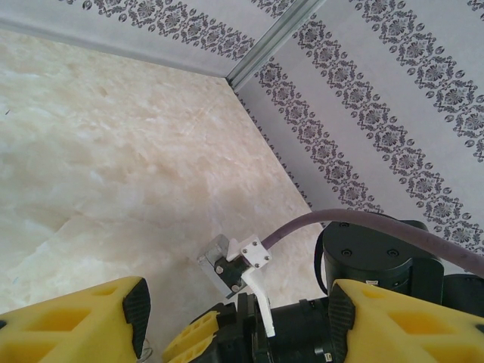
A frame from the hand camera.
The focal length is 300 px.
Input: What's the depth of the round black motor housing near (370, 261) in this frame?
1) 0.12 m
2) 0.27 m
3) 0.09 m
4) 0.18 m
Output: 4
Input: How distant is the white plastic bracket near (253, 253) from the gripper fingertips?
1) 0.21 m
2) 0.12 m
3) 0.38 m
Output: 2
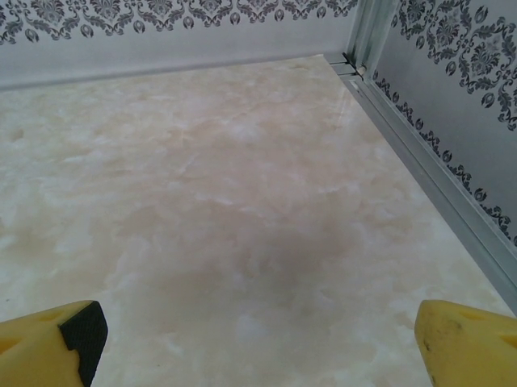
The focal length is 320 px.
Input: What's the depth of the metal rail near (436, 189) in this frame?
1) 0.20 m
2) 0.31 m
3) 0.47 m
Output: 2
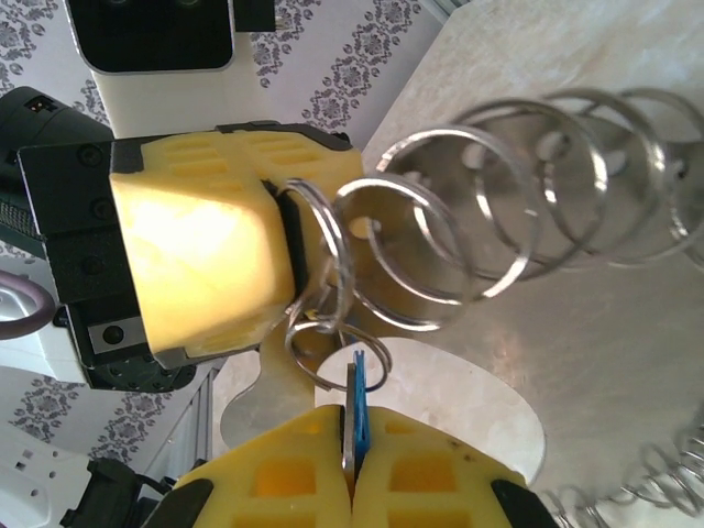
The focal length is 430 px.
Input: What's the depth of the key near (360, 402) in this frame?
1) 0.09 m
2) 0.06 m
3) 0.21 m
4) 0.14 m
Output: 1
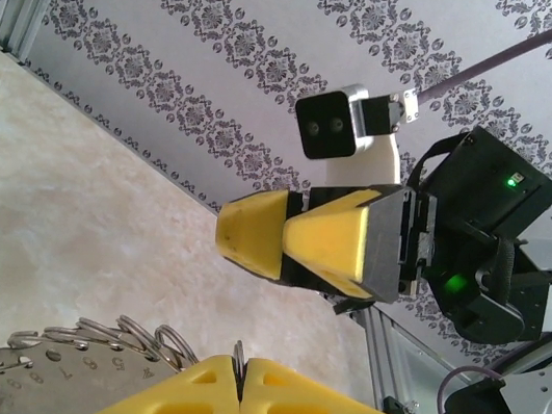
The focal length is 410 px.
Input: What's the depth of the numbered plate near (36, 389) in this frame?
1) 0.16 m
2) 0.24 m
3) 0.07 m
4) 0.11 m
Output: 4
